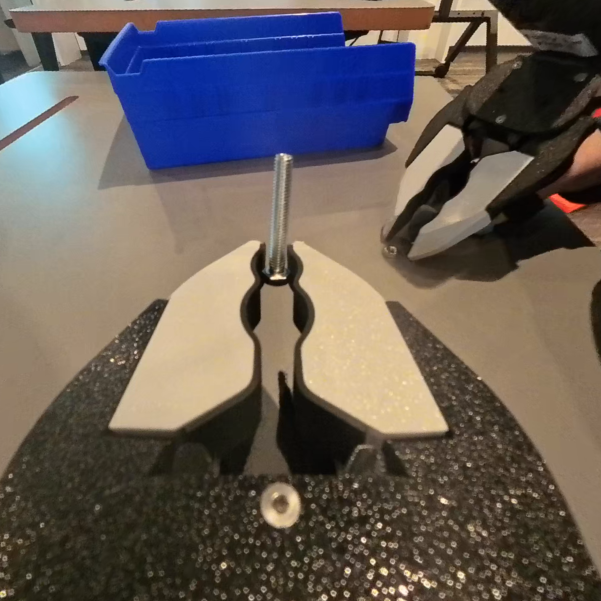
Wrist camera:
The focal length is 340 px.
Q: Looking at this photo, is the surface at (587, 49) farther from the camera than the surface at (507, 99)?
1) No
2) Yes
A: 1) No
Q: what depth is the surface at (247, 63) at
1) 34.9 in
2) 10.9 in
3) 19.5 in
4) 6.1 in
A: 2) 10.9 in
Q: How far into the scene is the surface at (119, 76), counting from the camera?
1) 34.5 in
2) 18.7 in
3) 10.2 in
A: 3) 10.2 in
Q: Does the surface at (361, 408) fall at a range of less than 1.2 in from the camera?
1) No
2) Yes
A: 1) No
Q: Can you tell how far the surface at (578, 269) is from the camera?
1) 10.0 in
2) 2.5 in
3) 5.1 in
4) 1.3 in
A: 1) 10.0 in
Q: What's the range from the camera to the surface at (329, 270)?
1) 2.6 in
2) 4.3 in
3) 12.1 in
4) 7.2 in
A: 2) 4.3 in
